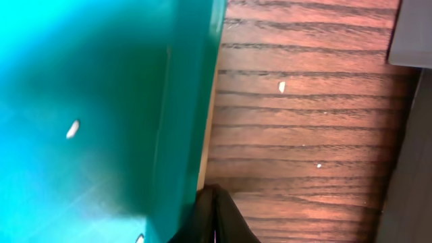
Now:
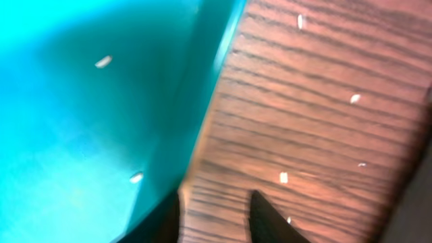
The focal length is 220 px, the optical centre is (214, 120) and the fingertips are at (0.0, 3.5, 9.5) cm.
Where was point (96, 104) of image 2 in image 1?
out of view
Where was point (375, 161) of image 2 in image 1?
[337, 158]
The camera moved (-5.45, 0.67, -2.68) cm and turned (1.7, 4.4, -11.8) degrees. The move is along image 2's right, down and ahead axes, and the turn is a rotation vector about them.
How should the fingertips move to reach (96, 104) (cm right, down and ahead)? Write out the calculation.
In image 1: out of view, so can't triangulate
Estimated depth ≈ 9.7 cm
Right of the camera = (x − centre x) × depth / focal length = (96 − 214) × 9.7 / 220 = -5.2 cm
Down from the camera = (y − centre y) × depth / focal length = (104 − 120) × 9.7 / 220 = -0.7 cm
From the fingertips = (right, down, depth) − fingertips = (-5.2, -0.7, 9.7) − (0.0, 3.5, 9.5) = (-5.2, -4.2, 0.2) cm
Between the fingers? no
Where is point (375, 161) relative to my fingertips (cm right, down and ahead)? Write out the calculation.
In image 1: (337, 158)
Lens distortion: small
Without the rotation = (337, 158) rotated by (-1.7, -4.4, 11.8) degrees = (306, 185)
Parallax in x = 306 − 375 = -69 px
Pixels from centre = 306 − 214 = 92 px
Depth = (focal length × move right − pixels from centre × move ahead) / parallax = (220 × (-5.45) − 92 × (-2.68)) / (-69) = (-1199 − (-246.56)) / (-69) = -952.44 / (-69) = 13.8 cm
Right of the camera ≈ 10.3 cm
Down from the camera ≈ 2.6 cm
From the fingertips = (right, down, depth) − fingertips = (10.3, 2.6, 13.8) − (0.0, 3.5, 9.5) = (10.3, -0.9, 4.3) cm
Between the fingers? no
